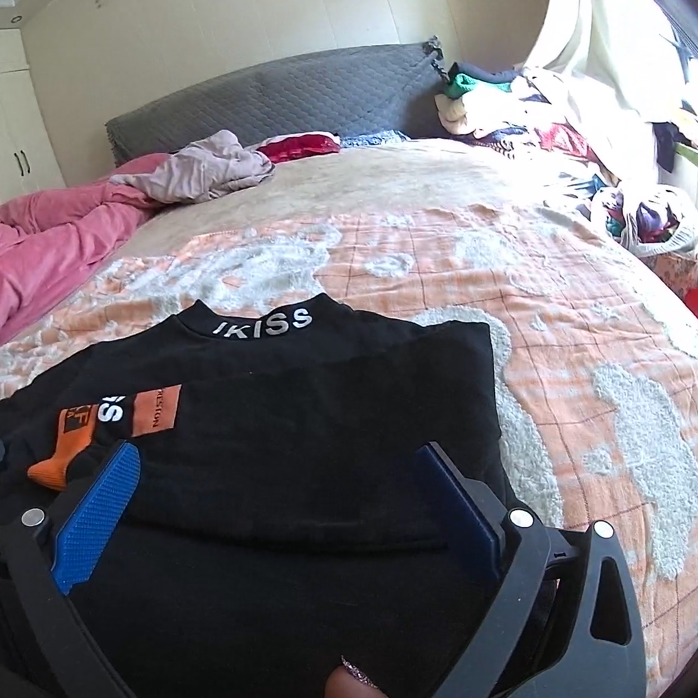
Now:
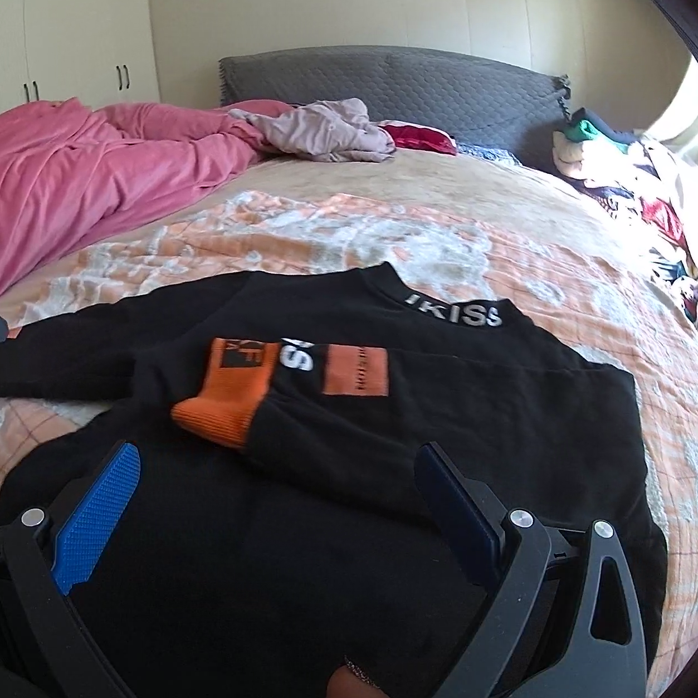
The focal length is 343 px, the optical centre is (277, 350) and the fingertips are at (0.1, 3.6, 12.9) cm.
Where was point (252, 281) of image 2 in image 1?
[94, 352]
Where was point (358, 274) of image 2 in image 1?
[173, 320]
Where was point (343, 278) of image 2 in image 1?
[162, 328]
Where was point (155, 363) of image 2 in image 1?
[25, 439]
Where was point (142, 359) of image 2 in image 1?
[17, 438]
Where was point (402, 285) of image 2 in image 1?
[213, 317]
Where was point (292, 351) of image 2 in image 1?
[106, 408]
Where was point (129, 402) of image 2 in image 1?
[6, 474]
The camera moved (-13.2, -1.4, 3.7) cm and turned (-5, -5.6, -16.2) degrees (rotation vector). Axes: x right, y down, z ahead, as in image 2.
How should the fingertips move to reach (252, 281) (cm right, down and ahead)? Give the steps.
In image 1: (94, 352)
Lens distortion: too large to triangulate
Depth ~ 31.2 cm
Right of the camera = (x - centre x) * depth / focal length = (252 - 277) * 31.2 / 343 = -2.3 cm
Down from the camera = (y - centre y) * depth / focal length = (281 - 350) * 31.2 / 343 = -6.3 cm
From the fingertips = (right, down, depth) - fingertips = (-2.3, -6.3, 31.2) - (0.1, 3.6, 12.9) = (-2.4, -9.9, 18.3) cm
Between the fingers? no
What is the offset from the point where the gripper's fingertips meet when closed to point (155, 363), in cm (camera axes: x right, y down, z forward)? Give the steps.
In image 1: (25, 439)
Lens distortion: too large to triangulate
Depth ~ 23.0 cm
Right of the camera ~ -8.6 cm
Down from the camera ~ 0.9 cm
From the fingertips = (right, down, depth) - fingertips = (-8.6, 0.9, 23.0) - (0.1, 3.6, 12.9) = (-8.7, -2.7, 10.1) cm
Between the fingers? no
